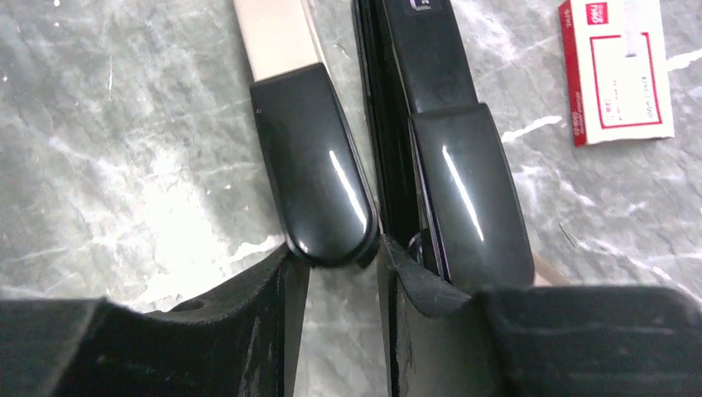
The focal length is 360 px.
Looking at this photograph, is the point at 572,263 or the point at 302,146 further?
the point at 572,263

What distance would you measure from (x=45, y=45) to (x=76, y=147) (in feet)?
0.174

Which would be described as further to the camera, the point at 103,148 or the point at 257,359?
the point at 103,148

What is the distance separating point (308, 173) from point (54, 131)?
0.493ft

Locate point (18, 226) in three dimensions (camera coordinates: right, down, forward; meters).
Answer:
(-0.160, 0.014, 0.168)

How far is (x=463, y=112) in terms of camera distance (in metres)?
0.110

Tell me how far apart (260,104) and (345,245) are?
51 millimetres

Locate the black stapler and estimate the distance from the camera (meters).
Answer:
(464,191), 0.102 meters

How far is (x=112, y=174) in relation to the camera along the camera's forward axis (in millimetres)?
169

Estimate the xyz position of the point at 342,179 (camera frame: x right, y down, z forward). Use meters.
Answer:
(-0.004, -0.005, 0.101)

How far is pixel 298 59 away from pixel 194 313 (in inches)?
3.29

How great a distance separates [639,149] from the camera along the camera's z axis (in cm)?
16.7

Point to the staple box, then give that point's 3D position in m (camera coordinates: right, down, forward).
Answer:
(617, 70), at (0.116, -0.056, 0.158)

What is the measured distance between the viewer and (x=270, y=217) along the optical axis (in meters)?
0.167

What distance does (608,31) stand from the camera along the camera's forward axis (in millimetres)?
159

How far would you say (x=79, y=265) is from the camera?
0.547 ft

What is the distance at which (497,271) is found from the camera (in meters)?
0.097

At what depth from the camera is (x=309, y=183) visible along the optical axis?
0.333ft

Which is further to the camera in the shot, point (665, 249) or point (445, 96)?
point (665, 249)
